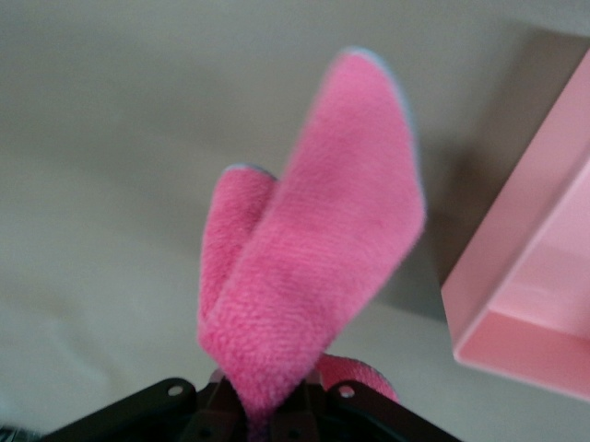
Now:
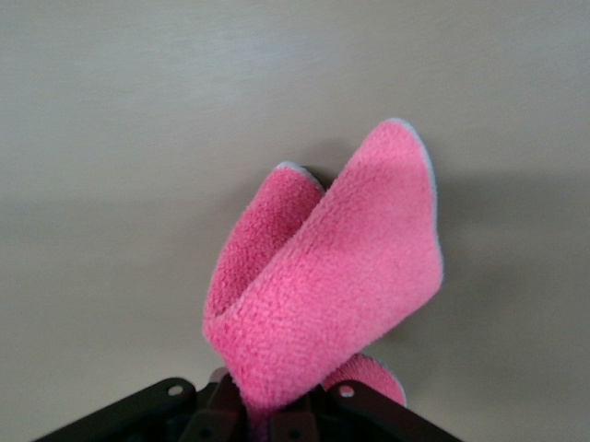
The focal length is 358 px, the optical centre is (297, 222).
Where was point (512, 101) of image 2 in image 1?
[225, 62]
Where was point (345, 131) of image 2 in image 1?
[135, 46]
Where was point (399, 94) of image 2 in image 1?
[167, 35]
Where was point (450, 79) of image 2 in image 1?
[194, 37]
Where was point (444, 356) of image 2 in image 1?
[176, 195]
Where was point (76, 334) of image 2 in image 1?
out of view
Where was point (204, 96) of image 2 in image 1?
out of view
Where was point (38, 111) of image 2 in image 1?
out of view
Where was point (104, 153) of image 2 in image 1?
out of view
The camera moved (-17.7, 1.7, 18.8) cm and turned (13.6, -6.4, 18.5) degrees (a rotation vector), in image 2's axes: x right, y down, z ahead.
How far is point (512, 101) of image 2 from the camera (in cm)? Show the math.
Same point in image 1: (225, 62)
Lens distortion: small
Corrected for the turn = (225, 62) rotated by (-13.6, 6.4, -18.5) degrees = (239, 178)
Disparity in x = 239 − 512 = -273 px
Pixels from centre = 239 − 297 = -58 px
Depth = (focal length × move right − pixels from centre × move ahead) / disparity = (358 × (-17.7) − (-58) × 18.8) / (-273) = (-6336.6 − (-1090.4)) / (-273) = -5246.2 / (-273) = 19.2 cm
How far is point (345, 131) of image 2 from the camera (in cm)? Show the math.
Same point in image 1: (135, 46)
Lens distortion: small
Corrected for the turn = (135, 46) rotated by (-13.6, 6.4, -18.5) degrees = (160, 193)
Disparity in x = 160 − 345 = -185 px
Pixels from centre = 160 − 297 = -137 px
Depth = (focal length × move right − pixels from centre × move ahead) / disparity = (358 × (-17.7) − (-137) × 18.8) / (-185) = (-6336.6 − (-2575.6)) / (-185) = -3761 / (-185) = 20.3 cm
